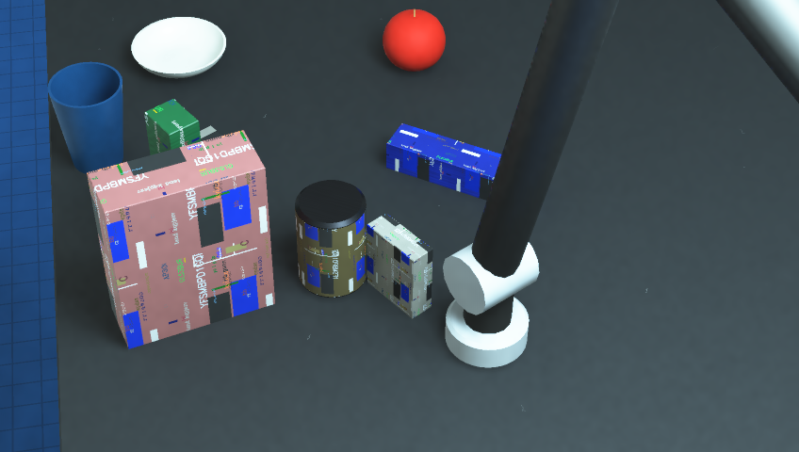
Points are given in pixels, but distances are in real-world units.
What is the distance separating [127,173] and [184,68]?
45.4 cm

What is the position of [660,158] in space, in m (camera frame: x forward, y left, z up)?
(1.747, -0.309, 0.080)

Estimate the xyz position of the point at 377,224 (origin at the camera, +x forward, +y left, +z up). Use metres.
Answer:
(1.535, 0.023, 0.001)

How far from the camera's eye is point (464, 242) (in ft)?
5.386

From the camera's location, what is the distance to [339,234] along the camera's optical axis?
1.511 m

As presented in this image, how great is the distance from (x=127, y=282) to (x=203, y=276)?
0.081 meters

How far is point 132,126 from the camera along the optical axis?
178.2cm

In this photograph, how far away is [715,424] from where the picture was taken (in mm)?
1459

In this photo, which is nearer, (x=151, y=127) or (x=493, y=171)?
(x=151, y=127)

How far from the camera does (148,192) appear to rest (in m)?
1.410

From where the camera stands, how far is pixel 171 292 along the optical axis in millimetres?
1495

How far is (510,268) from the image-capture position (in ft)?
4.680

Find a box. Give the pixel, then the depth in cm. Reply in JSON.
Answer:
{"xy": [185, 237], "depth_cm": 145.4}

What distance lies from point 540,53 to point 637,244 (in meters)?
0.492

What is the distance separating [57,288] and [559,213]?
563mm

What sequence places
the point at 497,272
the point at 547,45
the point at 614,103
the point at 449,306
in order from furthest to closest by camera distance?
the point at 614,103 → the point at 449,306 → the point at 497,272 → the point at 547,45

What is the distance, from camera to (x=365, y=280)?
1592mm

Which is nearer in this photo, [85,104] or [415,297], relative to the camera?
[415,297]
